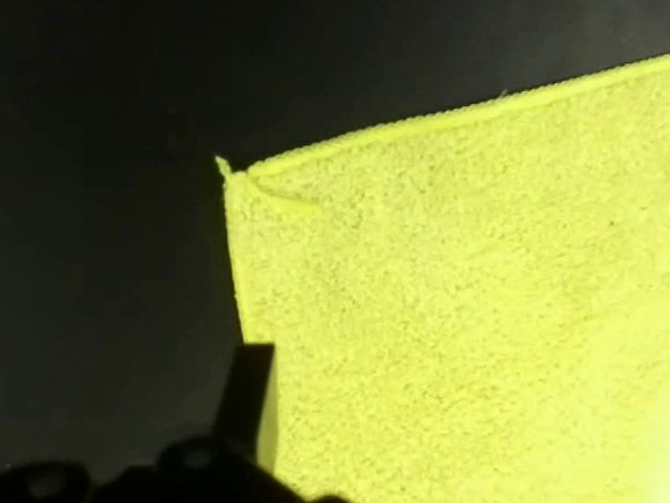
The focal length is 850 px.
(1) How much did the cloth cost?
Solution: Can't tell from the photo
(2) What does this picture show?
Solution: A yellow cloth with a stitched edge lies on a dark surface, with part of a black gripper at the bottom of the view.
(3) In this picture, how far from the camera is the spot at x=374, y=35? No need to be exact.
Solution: Approximately 10 inches.
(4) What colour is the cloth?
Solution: Bright yellow
